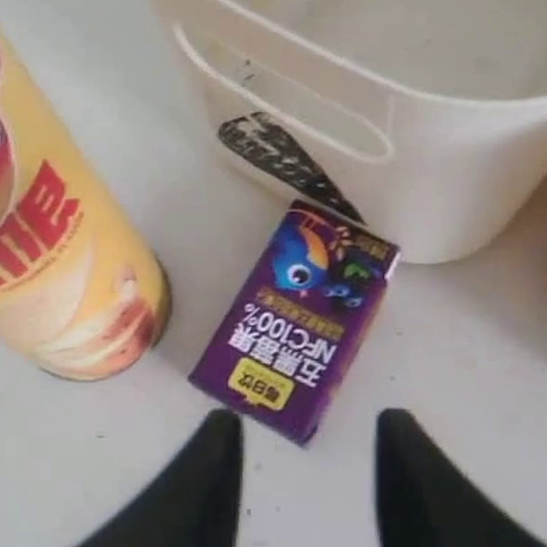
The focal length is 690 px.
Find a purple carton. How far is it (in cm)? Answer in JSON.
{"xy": [278, 358], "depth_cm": 25.9}
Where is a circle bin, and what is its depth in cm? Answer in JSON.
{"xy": [408, 97], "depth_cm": 16.6}
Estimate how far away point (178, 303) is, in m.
0.299
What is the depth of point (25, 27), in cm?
36.0
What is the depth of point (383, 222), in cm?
26.0
